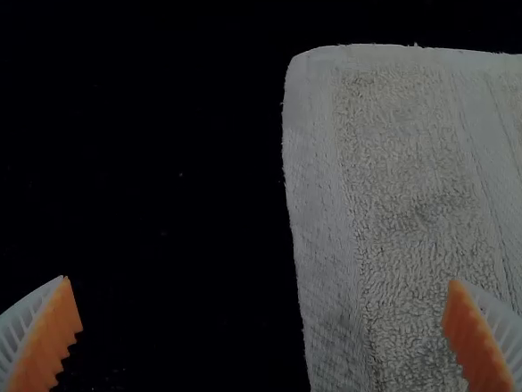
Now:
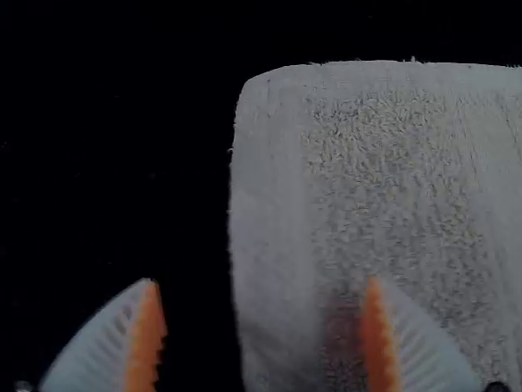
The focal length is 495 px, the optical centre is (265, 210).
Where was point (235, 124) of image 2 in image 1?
[285, 86]
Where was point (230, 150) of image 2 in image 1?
[281, 103]
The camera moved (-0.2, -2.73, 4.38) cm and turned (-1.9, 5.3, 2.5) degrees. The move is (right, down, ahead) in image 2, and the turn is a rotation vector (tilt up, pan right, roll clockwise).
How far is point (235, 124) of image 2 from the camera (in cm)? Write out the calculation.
In image 1: (285, 86)
Lens distortion: small
With the camera's turn undone = (285, 86) rotated by (1.9, -5.3, -2.5) degrees = (233, 68)
Disparity in y = 68 - 124 = -56 px
Pixels from centre = 68 - 210 = -142 px
Depth = (focal length * move down - pixels from centre * move ahead) / disparity = (495 * (-2.73) - (-142) * 4.38) / (-56) = (-1351.35 - (-621.96)) / (-56) = -729.39 / (-56) = 13.0 cm
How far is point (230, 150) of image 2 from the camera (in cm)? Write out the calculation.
In image 1: (281, 103)
Lens distortion: small
With the camera's turn undone = (281, 103) rotated by (1.9, -5.3, -2.5) degrees = (230, 86)
Disparity in y = 86 - 150 = -64 px
Pixels from centre = 86 - 210 = -124 px
Depth = (focal length * move down - pixels from centre * move ahead) / disparity = (495 * (-2.73) - (-124) * 4.38) / (-64) = (-1351.35 - (-543.12)) / (-64) = -808.23 / (-64) = 12.6 cm
